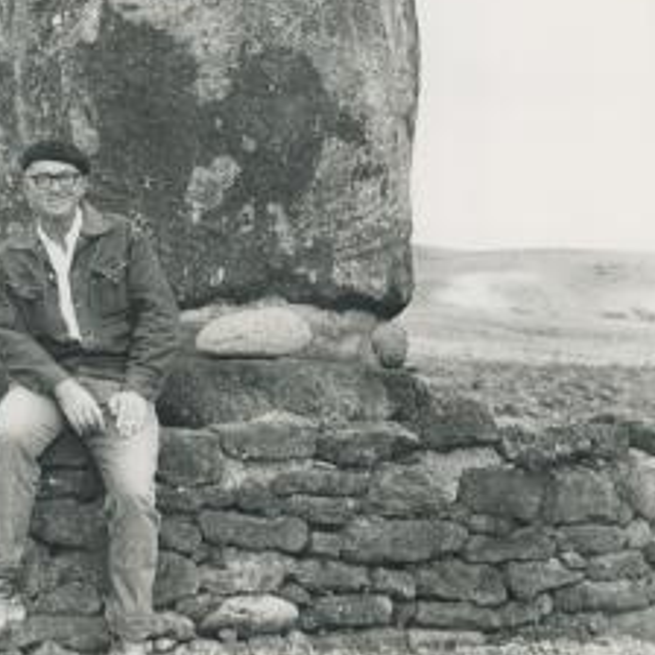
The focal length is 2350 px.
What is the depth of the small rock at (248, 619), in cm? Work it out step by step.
Opposite edges: (201, 621), (298, 617)
True span ≈ 35.4 cm
Span in the image = sqrt((298 - 201)^2 + (621 - 617)^2) = 97 px
Distance = focal length * true span / span in the image = 2350 * 35.4 / 97 = 857.6 cm
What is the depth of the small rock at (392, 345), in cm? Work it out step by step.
Opposite edges: (390, 321), (390, 369)
True span ≈ 20.1 cm
Span in the image = 369 - 321 = 48 px
Distance = focal length * true span / span in the image = 2350 * 20.1 / 48 = 984.1 cm
